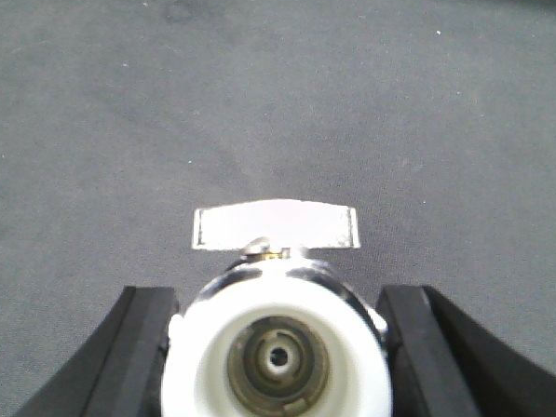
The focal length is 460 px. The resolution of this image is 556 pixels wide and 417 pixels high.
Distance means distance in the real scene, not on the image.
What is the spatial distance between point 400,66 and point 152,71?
321mm

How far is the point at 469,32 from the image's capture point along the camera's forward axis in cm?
63.2

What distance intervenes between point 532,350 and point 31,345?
0.442 metres

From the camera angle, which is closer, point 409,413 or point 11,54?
point 409,413

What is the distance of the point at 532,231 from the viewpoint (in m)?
0.482

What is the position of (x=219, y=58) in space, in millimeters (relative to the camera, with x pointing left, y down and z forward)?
(77, -199, 603)

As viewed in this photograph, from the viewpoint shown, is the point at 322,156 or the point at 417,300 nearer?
the point at 417,300

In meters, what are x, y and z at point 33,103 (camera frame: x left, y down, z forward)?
(0.297, -0.127, 0.559)

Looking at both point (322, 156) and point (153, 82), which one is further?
point (153, 82)

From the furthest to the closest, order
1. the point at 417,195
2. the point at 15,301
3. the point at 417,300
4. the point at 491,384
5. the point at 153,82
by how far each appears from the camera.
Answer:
the point at 153,82, the point at 417,195, the point at 15,301, the point at 417,300, the point at 491,384

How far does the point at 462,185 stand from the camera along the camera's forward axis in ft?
1.662

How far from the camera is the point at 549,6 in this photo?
0.657 m

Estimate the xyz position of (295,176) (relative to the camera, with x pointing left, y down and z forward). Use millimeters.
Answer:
(-20, -36, 508)

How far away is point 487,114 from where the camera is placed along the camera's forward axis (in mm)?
559

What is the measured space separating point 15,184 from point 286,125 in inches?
12.03

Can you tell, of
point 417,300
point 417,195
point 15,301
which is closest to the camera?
point 417,300

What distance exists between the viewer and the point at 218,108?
55.9cm

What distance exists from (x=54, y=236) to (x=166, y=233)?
0.361 feet

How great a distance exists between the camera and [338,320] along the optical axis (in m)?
0.096

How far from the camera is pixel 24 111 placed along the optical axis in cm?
55.3

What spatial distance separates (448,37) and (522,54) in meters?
0.099

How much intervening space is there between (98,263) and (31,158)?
0.165m

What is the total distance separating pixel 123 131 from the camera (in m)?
0.539
